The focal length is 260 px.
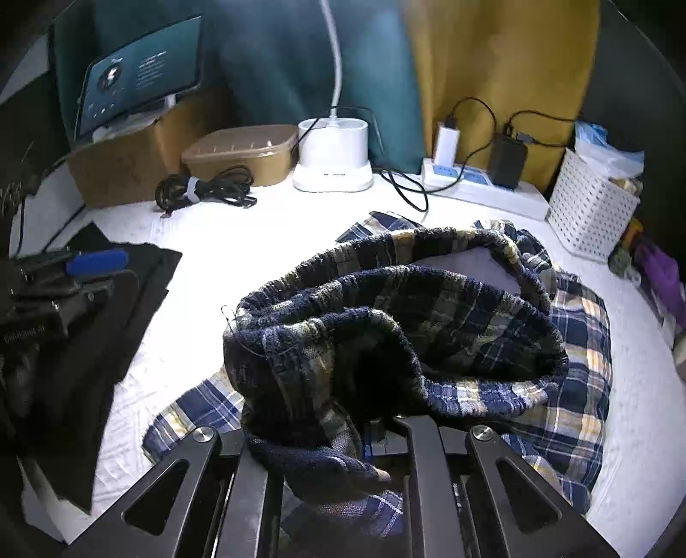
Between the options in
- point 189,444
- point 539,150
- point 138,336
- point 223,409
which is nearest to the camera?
point 189,444

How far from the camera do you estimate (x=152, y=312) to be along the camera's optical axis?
0.19 m

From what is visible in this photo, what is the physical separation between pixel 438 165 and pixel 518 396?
0.32 m

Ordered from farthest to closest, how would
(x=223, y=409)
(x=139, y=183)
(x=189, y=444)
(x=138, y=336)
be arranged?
(x=139, y=183), (x=138, y=336), (x=223, y=409), (x=189, y=444)

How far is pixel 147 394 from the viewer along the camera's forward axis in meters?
0.15

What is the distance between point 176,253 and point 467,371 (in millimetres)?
275

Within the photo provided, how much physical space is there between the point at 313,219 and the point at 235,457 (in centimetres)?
24.4

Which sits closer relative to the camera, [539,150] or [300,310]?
[300,310]

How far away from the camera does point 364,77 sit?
229 millimetres

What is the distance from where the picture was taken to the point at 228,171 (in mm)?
291

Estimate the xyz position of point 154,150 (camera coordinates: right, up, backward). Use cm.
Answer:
(-25.0, 18.8, -25.1)

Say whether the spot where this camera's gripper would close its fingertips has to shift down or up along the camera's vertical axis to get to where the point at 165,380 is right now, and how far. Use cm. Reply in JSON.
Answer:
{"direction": "down", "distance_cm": 3.0}

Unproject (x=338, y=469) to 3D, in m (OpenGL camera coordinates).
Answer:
(0.000, -0.050, -0.062)

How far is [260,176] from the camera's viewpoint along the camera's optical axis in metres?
0.31

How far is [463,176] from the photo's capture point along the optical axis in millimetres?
297

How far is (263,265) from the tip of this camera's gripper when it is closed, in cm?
13.5

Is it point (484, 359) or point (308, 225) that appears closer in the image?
point (484, 359)

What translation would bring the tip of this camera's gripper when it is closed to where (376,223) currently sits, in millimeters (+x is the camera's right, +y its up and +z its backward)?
(32, 96, -98)

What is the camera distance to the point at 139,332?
0.17 m

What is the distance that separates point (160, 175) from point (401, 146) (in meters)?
0.34

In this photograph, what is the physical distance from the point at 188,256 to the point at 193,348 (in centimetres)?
11.0

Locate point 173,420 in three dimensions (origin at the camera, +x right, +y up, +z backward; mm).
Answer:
(-96, -75, -116)

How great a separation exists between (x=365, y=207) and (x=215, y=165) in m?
0.20

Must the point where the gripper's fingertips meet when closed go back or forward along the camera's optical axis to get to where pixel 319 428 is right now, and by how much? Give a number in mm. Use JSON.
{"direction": "back", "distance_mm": 60}

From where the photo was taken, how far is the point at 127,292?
0.14 metres

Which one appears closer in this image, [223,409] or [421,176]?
[223,409]

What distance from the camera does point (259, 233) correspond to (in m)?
0.26
